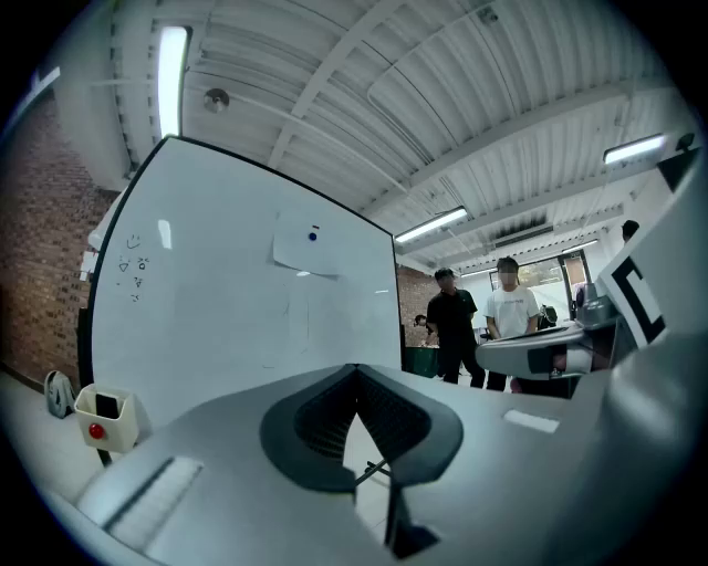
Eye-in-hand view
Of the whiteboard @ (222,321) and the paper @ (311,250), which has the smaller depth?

the whiteboard

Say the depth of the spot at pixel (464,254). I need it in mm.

3910 mm

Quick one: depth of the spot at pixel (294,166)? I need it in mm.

1686 mm

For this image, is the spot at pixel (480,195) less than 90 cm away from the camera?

no

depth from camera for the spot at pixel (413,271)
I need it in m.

4.200 m

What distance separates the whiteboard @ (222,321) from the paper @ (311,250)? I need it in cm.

35.6 cm

